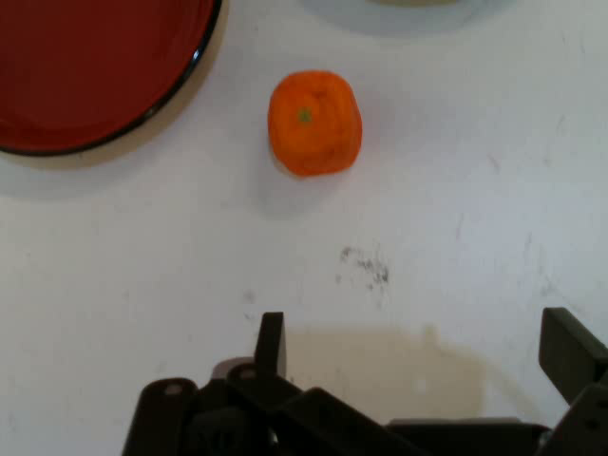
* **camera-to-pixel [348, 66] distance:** 15.5 inches.
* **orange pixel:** [314, 122]
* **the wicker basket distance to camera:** No wicker basket in this image.
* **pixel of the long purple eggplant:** Not found.
